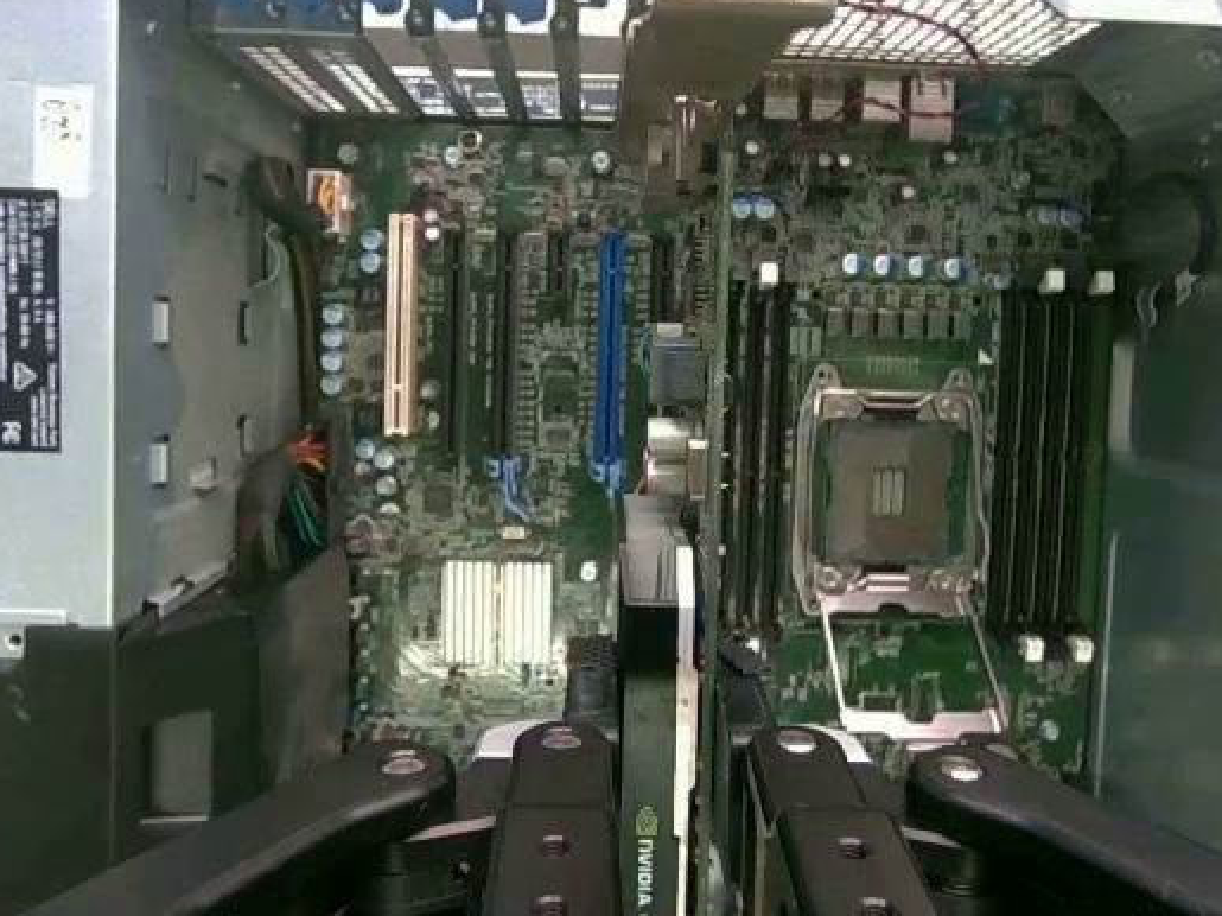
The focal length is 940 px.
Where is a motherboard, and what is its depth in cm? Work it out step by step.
Location: (527, 316)
Endpoints: (326, 407), (1101, 432)
Size in pixels = √((1101 − 326)² + (432 − 407)²) = 775 px
Actual size ≈ 31.5 cm
Depth = focal length × actual size / size in pixels = 940 × 31.5 / 775 = 38.2 cm
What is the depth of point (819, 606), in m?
0.38
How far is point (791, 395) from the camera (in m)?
0.38
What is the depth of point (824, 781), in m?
0.10
